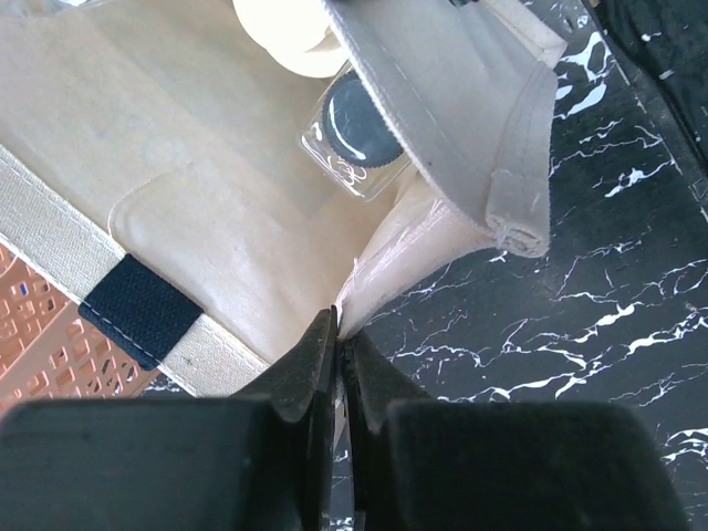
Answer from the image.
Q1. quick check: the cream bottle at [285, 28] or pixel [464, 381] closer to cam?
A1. the cream bottle at [285, 28]

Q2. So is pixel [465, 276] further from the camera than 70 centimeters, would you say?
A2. no

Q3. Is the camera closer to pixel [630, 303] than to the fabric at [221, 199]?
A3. no

